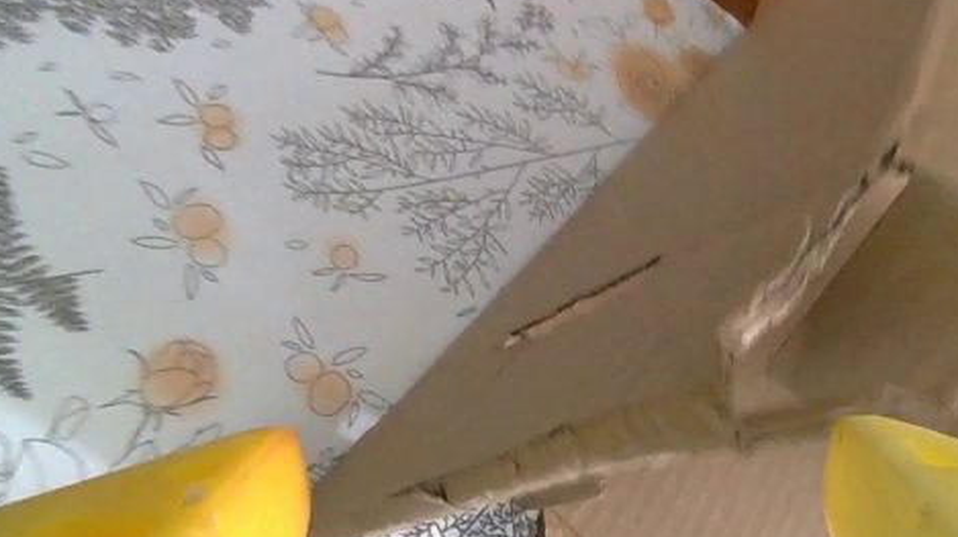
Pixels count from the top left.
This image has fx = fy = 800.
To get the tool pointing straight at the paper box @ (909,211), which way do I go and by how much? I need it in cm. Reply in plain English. 5.2 cm to the right and 1.4 cm up in the tool frame.
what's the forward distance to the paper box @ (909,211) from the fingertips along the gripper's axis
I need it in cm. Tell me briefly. 3.7 cm.
